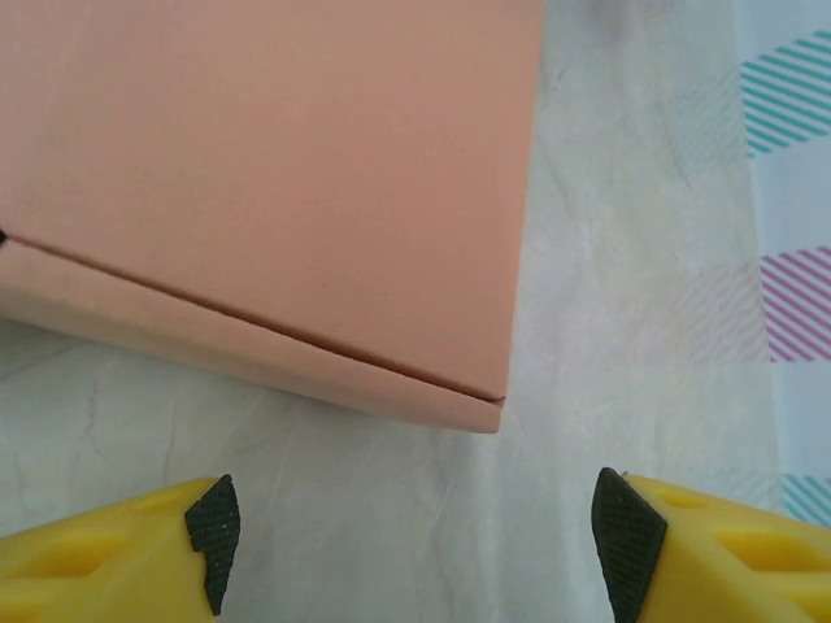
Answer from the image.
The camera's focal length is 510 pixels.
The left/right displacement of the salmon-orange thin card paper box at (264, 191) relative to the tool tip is 2.8 centimetres left.
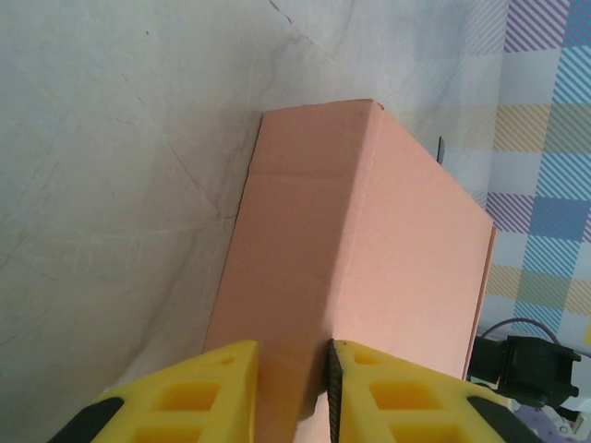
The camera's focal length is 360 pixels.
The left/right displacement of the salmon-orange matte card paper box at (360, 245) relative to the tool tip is 1.8 centimetres right.
